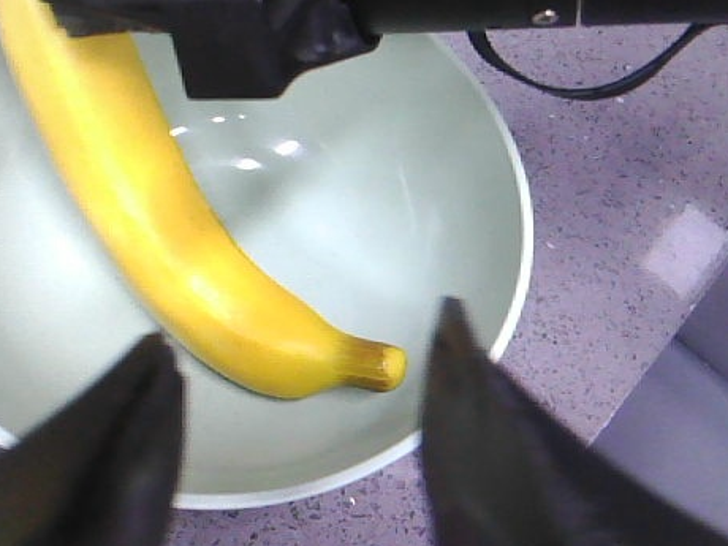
Q: Which is nearest the camera out of the smooth bright yellow curved banana located at x=170, y=242 and the point at x=171, y=57?
1: the point at x=171, y=57
2: the smooth bright yellow curved banana located at x=170, y=242
A: 2
Q: Identify whichever of the point at x=306, y=185 and the point at x=622, y=258 lies farther from the camera.
1: the point at x=306, y=185
2: the point at x=622, y=258
A: 2
Q: Need depth of the point at x=45, y=211 from the camera.
1: 29 cm
2: 62 cm
3: 42 cm
A: 1
Q: I need the actual distance from the point at x=11, y=293 to the smooth bright yellow curved banana located at x=170, y=242, not the on-screen one.
1: 4 cm
2: 6 cm
A: 2
Q: Please tell me the depth of the point at x=638, y=347 as seen from the camera.
1: 35 cm
2: 70 cm
A: 1
Q: Find which of the point at x=618, y=217 and the point at x=11, y=293 lies farther from the camera.
1: the point at x=11, y=293
2: the point at x=618, y=217
A: 2
